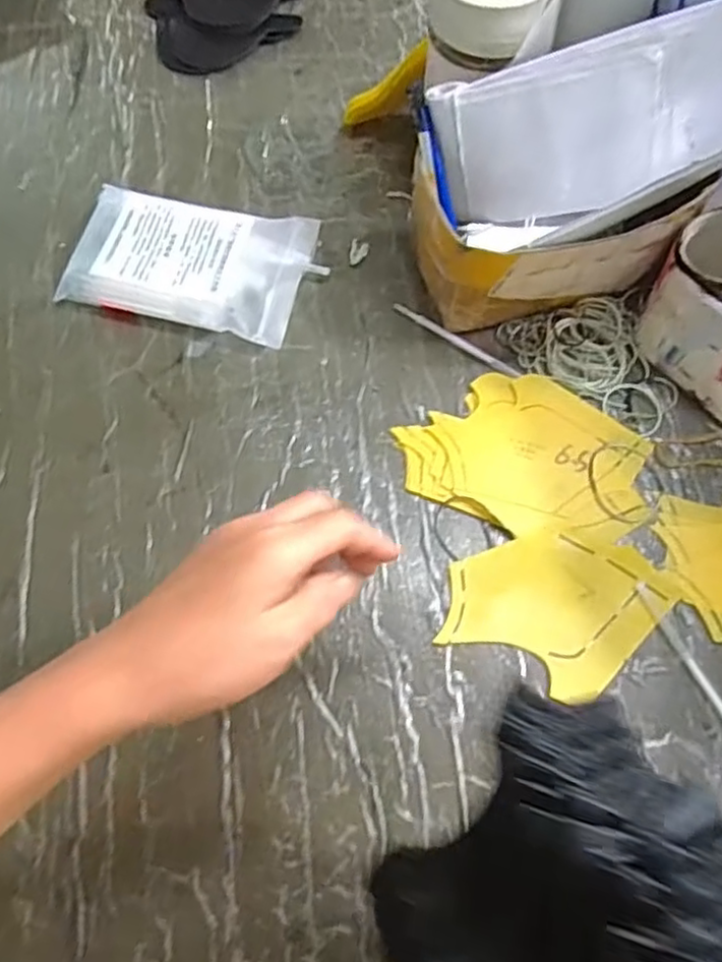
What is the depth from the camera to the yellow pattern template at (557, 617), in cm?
42.4
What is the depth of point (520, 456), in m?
0.46
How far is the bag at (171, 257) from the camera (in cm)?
51.9
